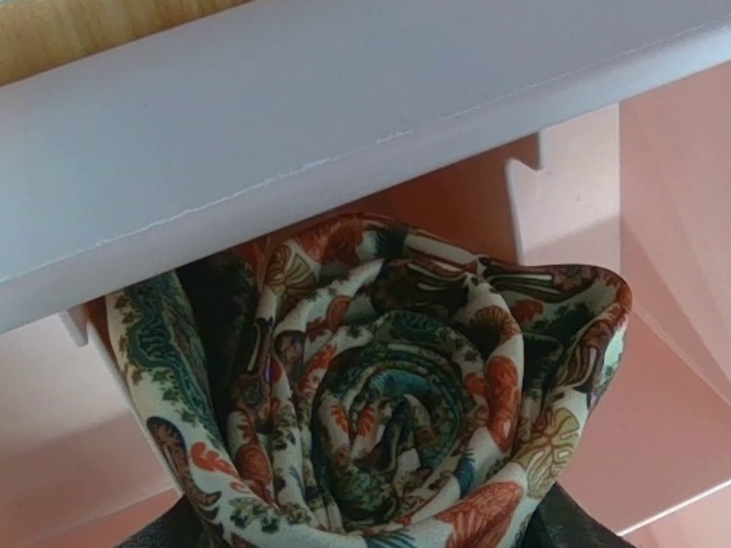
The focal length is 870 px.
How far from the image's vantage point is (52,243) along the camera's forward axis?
94 mm

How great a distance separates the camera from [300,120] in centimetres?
10.7

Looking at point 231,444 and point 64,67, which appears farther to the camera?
point 64,67

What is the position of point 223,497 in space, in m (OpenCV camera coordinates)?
(-0.014, 0.022, 0.085)

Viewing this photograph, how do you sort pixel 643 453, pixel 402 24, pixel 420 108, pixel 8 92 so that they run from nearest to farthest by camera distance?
pixel 420 108, pixel 402 24, pixel 8 92, pixel 643 453

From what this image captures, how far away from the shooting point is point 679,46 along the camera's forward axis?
99mm

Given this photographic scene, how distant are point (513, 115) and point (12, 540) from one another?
0.178 metres

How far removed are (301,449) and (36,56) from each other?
3.80 inches

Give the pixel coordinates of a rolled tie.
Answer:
[389,408]

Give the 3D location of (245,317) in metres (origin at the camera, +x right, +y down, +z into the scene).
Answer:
(-0.015, 0.006, 0.111)

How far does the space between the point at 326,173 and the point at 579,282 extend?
0.039 m

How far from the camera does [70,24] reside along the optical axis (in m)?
0.159

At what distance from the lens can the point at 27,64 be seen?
16.0cm

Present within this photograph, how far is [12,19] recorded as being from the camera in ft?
0.509

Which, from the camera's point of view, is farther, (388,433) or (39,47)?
(39,47)

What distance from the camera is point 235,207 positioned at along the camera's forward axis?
9.1cm

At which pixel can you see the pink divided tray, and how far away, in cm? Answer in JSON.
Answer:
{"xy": [326, 99], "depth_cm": 11.1}

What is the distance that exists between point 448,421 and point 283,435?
2.0cm

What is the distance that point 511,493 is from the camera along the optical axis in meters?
0.091
